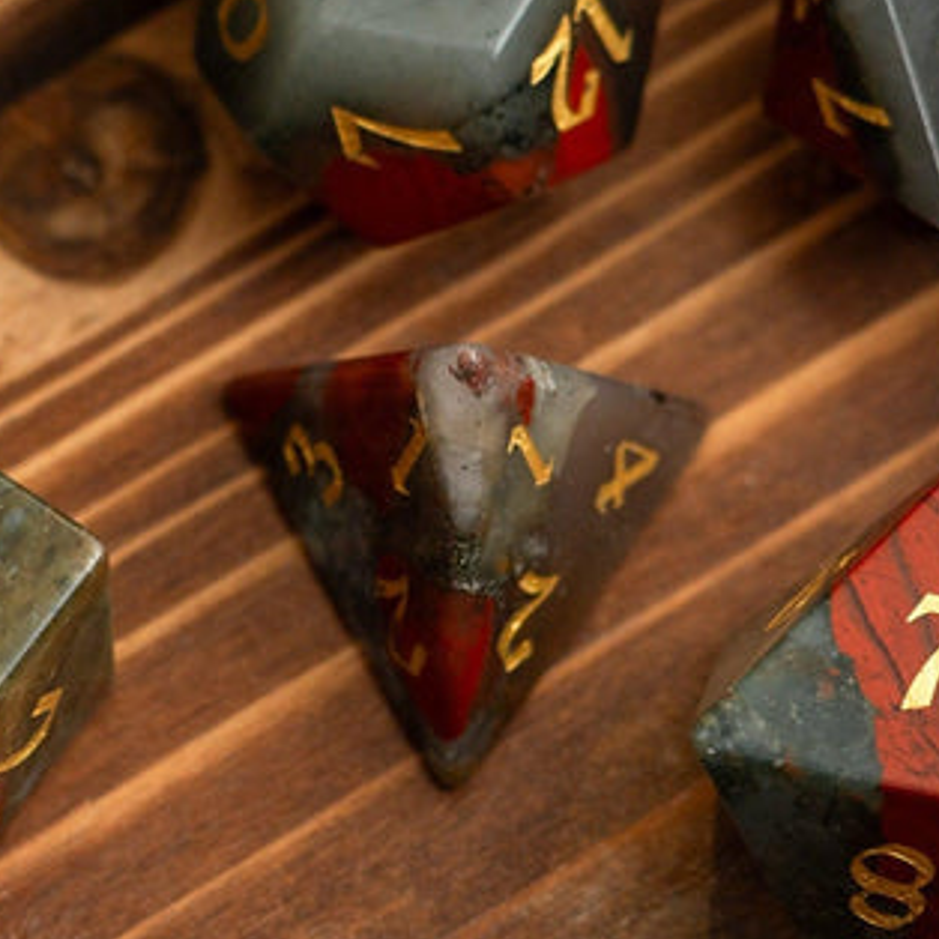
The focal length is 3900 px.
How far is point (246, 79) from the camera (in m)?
0.17
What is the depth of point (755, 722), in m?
0.16
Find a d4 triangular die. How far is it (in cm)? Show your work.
Pixel: (462, 512)
Edges: (276, 369), (575, 626)
Span in the image = sqrt((575 - 276)^2 + (626 - 369)^2) = 394 px
Real span: about 1.6 cm
Distance = focal length * real span / span in the image = 3900 * 1.6 / 394 = 15.8 cm
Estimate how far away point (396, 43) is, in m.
0.16
